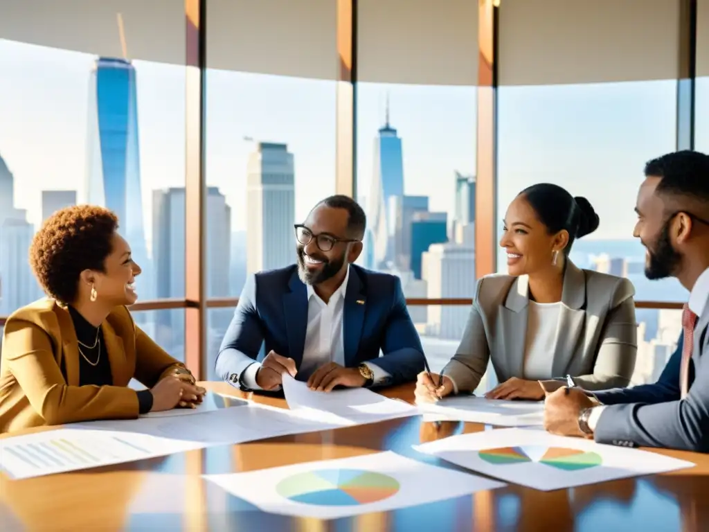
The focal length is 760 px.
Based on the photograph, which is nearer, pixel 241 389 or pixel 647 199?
pixel 647 199

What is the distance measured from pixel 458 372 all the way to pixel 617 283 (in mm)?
650

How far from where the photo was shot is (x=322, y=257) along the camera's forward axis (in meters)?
2.90

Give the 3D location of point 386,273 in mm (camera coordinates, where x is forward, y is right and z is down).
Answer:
(3047, 127, 32)

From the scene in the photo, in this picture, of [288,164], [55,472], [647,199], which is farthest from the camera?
[288,164]

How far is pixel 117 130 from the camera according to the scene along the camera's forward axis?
6.11 metres

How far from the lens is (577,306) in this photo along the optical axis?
2602 mm

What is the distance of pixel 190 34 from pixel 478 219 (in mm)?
2426

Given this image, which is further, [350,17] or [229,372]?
[350,17]

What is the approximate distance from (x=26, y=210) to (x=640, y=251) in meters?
4.56

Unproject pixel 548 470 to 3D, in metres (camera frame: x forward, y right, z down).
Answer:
(1.51, 0.39, 0.41)

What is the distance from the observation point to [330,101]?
6559 mm

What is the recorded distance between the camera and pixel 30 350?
6.75ft

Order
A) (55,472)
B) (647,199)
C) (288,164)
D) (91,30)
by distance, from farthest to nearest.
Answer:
(288,164), (91,30), (647,199), (55,472)

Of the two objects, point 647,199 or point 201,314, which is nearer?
point 647,199

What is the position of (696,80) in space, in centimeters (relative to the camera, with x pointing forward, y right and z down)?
(554, 250, -136)

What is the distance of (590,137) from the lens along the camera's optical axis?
276 inches

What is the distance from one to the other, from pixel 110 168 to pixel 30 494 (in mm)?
5011

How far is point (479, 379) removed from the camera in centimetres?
257

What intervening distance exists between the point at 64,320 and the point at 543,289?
1.60 metres

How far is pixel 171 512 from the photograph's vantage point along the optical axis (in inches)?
50.1

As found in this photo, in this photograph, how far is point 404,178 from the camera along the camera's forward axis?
7.23 meters

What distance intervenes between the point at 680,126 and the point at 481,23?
167 cm
